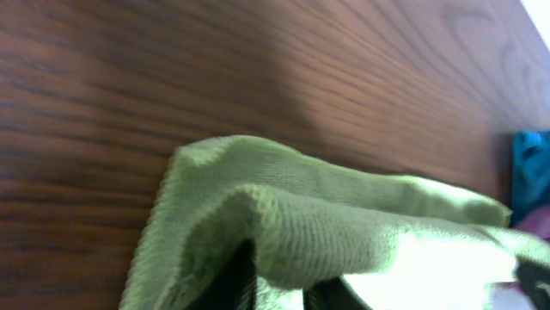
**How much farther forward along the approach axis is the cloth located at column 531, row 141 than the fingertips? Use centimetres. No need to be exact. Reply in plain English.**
Looking down the gripper's axis, the fingertips are behind the cloth located at column 531, row 141 by 23 centimetres.

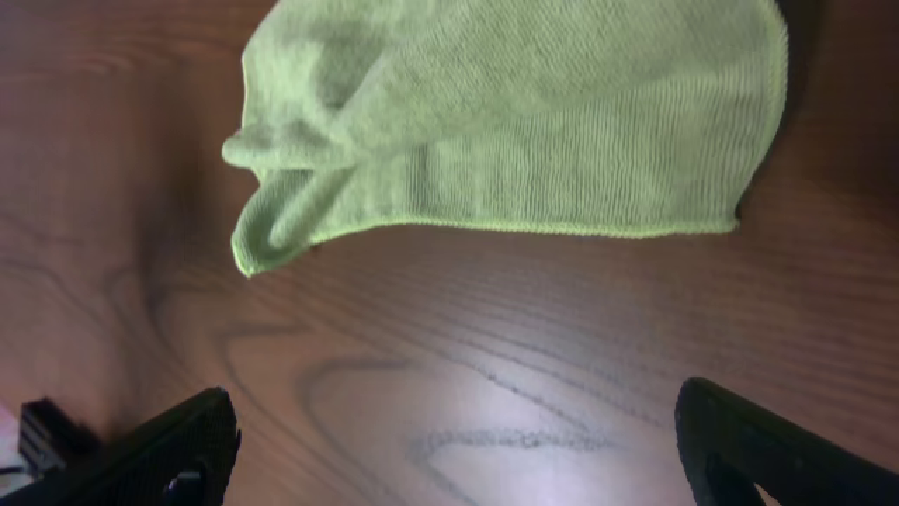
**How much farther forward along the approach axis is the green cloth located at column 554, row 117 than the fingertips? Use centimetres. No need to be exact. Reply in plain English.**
Looking down the gripper's axis, the fingertips are behind the green cloth located at column 554, row 117 by 13 centimetres.

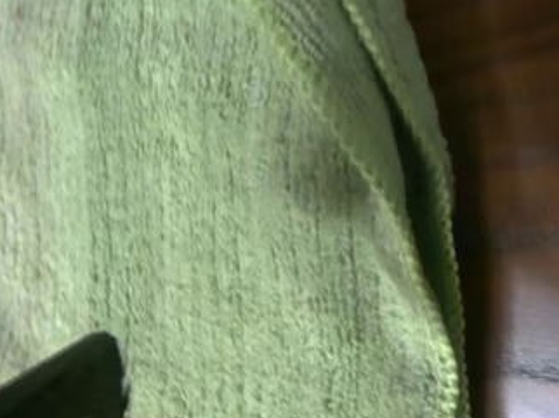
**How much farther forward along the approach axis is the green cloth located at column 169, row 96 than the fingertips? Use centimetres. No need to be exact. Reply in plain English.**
Looking down the gripper's axis, the fingertips are behind the green cloth located at column 169, row 96 by 8 centimetres.

